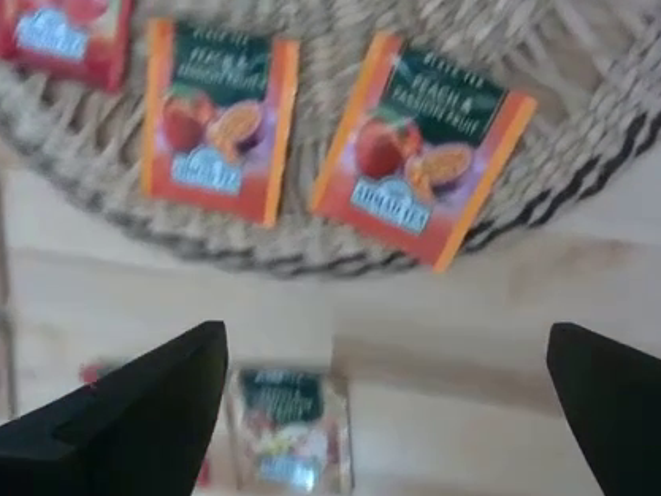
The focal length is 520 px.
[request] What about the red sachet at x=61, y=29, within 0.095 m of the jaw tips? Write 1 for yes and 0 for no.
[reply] 0
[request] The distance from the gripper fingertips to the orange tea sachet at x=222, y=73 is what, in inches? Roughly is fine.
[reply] 6
